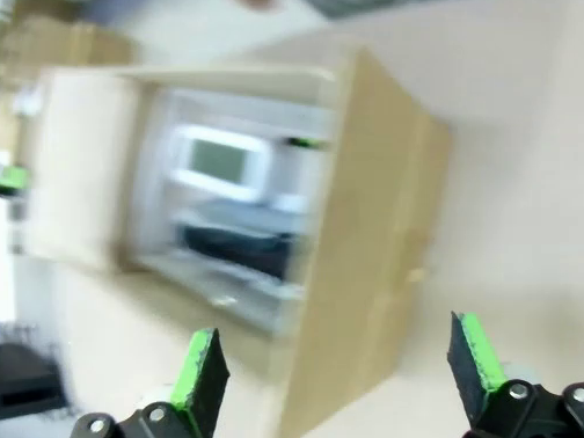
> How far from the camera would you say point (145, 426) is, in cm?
9.5 cm
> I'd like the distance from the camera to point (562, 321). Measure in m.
0.312 m
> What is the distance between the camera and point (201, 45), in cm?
177.2 cm
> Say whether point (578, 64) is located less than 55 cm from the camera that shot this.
Yes
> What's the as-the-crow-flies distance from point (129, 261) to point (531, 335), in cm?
47.4 cm
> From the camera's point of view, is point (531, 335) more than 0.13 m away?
Yes
